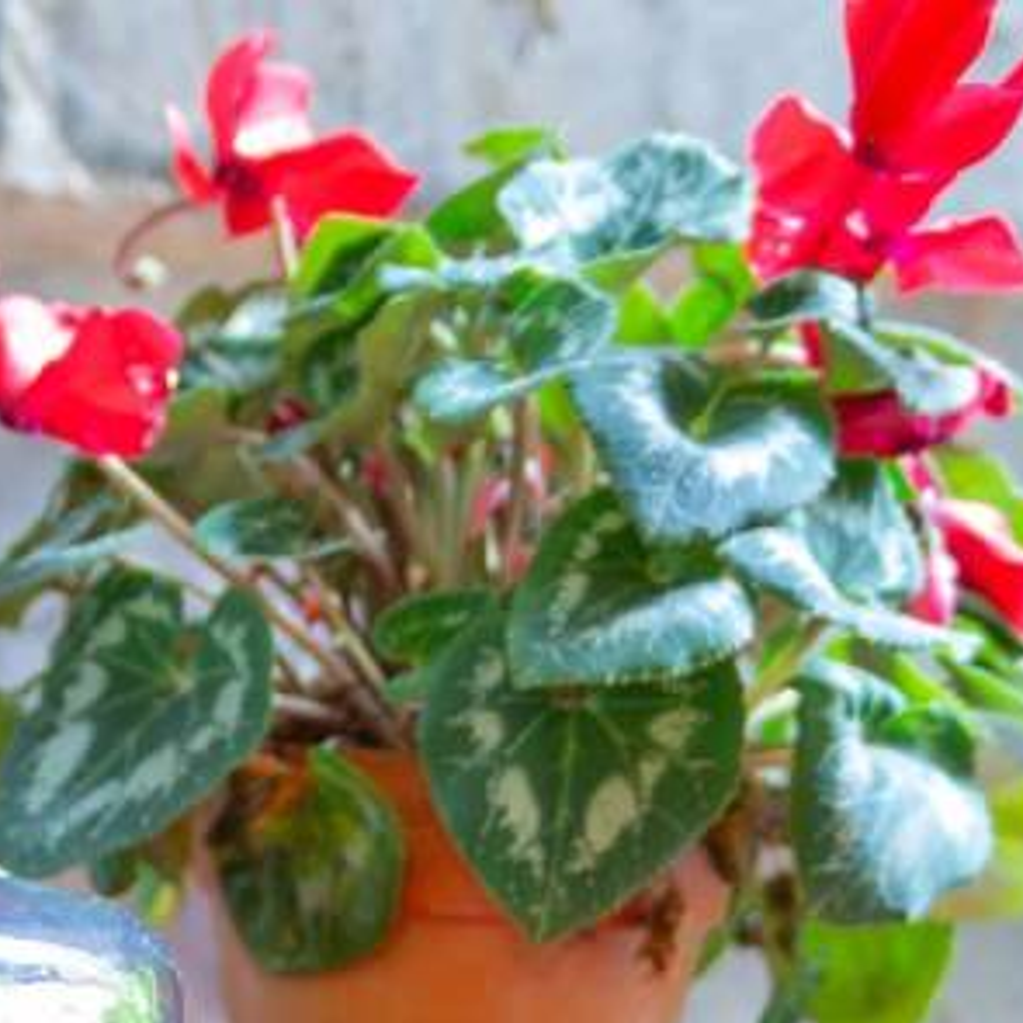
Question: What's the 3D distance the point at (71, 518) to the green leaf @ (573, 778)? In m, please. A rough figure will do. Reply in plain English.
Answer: The estimated distance from the green leaf @ (573, 778) to the point at (71, 518) is 0.2 meters.

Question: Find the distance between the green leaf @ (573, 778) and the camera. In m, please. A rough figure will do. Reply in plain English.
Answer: The estimated depth of the green leaf @ (573, 778) from the camera is 1.3 meters.

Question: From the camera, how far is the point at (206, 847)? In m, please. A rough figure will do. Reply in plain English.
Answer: The point at (206, 847) lies at roughly 1.4 meters from the camera.

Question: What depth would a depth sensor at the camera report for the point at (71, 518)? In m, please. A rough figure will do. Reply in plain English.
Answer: The point at (71, 518) has a depth from the camera of 1.4 meters.

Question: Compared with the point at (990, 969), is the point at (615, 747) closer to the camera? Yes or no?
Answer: Yes.

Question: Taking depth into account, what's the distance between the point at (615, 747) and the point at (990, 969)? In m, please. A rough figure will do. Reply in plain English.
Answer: The distance from the point at (615, 747) to the point at (990, 969) is 0.6 meters.

